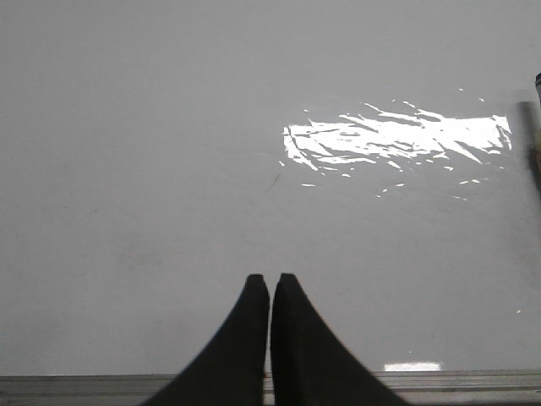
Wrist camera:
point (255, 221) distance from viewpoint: 27.5 centimetres
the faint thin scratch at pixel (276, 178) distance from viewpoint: 28.7 centimetres
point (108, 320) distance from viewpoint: 25.0 centimetres
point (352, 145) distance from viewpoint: 29.8 centimetres
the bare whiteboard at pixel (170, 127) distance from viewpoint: 30.1 centimetres
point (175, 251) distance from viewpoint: 26.7 centimetres
